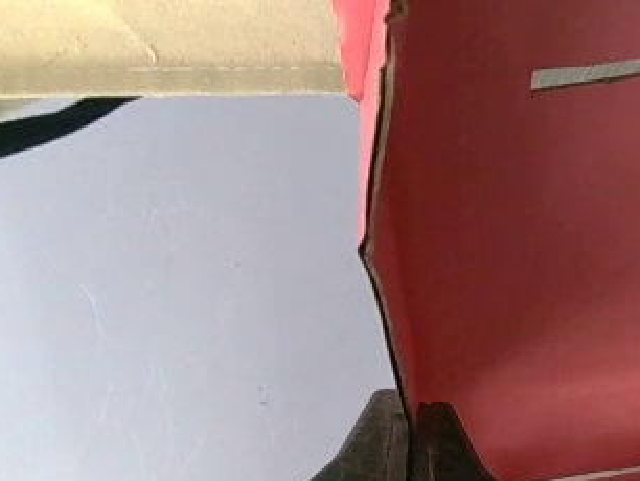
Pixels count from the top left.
Between the point at (341, 329) and the point at (262, 82), what's the distance? (in centimeters) Roughly is fine. Format: JSON
Answer: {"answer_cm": 47}
What's the depth of the point at (67, 139) in this frame? (in centimeters) Roughly is fine. Format: JSON
Answer: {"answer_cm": 79}
distance camera the point at (80, 275)
(in centimeters) Roughly is fine. Format: JSON
Answer: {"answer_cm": 77}
Compare the depth of the point at (172, 415) and the point at (262, 82); which is closer to the camera? Format: JSON
Answer: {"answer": "point at (262, 82)"}
What distance separates the point at (310, 316) from the camera? (in centimeters) Roughly is fine. Format: JSON
Answer: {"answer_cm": 76}
